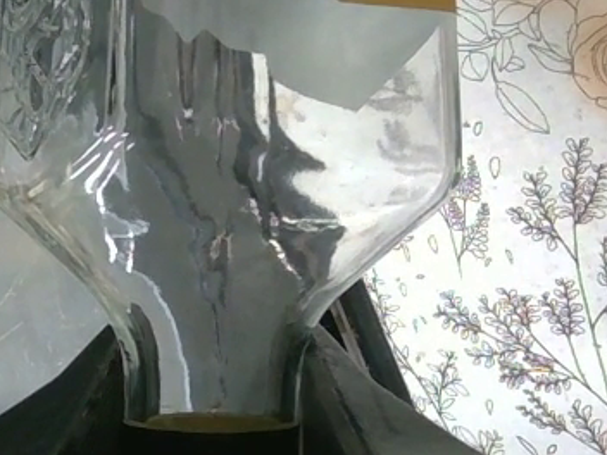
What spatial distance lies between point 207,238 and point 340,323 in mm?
210

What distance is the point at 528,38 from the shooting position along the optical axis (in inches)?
8.73

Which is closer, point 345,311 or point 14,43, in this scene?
point 14,43

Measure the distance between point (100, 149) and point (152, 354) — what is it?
3.1 cm

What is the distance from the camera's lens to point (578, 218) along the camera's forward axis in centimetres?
22.9

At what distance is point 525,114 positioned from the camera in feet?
0.753

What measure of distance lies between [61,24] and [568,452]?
220 mm

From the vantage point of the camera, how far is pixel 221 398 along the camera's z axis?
0.352 feet

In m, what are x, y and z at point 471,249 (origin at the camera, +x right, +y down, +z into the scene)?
(0.055, 0.007, 0.255)

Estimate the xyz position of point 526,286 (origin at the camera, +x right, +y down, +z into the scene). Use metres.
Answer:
(0.070, 0.019, 0.246)

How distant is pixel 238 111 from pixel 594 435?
0.647 feet

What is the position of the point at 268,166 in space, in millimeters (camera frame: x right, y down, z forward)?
(-5, -8, 101)

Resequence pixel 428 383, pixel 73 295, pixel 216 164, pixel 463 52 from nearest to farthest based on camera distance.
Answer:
pixel 216 164 < pixel 463 52 < pixel 428 383 < pixel 73 295

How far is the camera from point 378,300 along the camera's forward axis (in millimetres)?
288

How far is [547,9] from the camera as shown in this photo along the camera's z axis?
8.51 inches

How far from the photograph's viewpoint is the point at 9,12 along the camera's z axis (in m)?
0.111

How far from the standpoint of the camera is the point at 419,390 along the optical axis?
11.37 inches

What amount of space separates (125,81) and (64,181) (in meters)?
0.017

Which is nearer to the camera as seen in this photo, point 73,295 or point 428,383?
point 428,383

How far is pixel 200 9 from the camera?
0.096 metres

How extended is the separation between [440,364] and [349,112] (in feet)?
0.629

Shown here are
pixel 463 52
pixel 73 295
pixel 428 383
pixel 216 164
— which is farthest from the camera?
pixel 73 295

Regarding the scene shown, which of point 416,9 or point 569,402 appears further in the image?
point 569,402
